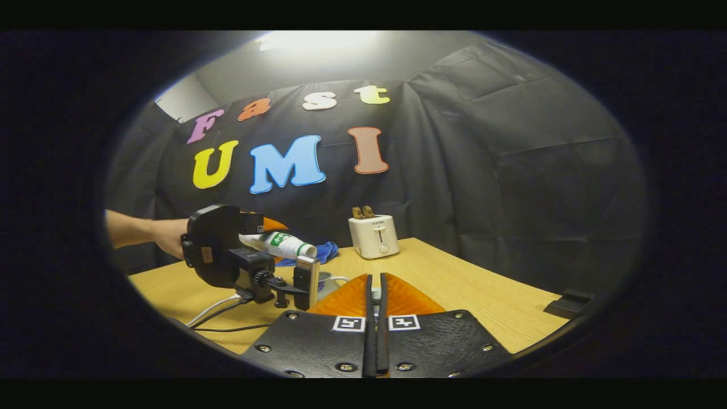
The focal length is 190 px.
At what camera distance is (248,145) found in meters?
0.741

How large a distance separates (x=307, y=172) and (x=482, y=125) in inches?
29.05

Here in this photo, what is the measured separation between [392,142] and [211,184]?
948mm

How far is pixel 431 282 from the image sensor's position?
1.045 ft

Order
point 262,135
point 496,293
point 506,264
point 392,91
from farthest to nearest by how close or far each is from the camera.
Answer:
1. point 392,91
2. point 262,135
3. point 506,264
4. point 496,293

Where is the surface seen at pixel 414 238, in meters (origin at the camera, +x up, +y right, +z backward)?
(-0.142, 0.216, -0.750)

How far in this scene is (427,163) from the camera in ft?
2.514

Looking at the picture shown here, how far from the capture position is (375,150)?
796mm

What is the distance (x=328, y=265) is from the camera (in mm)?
551

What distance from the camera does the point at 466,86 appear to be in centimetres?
51.0

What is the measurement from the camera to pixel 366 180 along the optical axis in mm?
782

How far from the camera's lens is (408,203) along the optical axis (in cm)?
79.8

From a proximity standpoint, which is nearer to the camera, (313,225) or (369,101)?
(313,225)

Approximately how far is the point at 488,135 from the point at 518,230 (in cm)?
38.4

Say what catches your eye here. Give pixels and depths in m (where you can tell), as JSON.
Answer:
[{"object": "teapot lid", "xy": [375, 293]}, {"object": "wooden table", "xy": [466, 283], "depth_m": 0.274}, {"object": "blue cloth", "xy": [326, 250], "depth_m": 0.638}, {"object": "small black block", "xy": [568, 301]}, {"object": "bottle", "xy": [281, 245]}, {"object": "white toaster", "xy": [373, 236], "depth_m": 0.550}]

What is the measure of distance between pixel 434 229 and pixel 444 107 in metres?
0.650

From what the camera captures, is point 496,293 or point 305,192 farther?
point 305,192

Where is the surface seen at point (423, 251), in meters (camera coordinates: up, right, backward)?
(-0.152, 0.189, -0.543)
